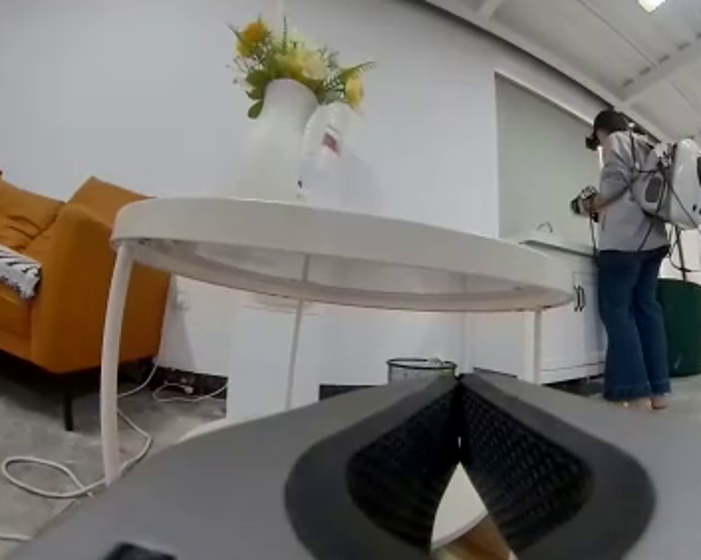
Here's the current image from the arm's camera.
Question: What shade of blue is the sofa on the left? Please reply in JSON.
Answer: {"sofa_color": "orange-brown", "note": "The sofa on the left is not blue."}

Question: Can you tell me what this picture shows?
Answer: A gripper points into a white-walled room with a round white table, flowers in a white vase, an orange-brown sofa, and a person standing on the right wearing a headset and a white backpack-like device.

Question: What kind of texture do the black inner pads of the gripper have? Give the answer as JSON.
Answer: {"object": "gripper's black inner pads", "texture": "a fine grid of small raised bumps"}

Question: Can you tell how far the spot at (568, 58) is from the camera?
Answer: About 1.80 m

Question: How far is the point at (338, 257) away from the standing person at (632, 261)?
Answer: About 1.47 m

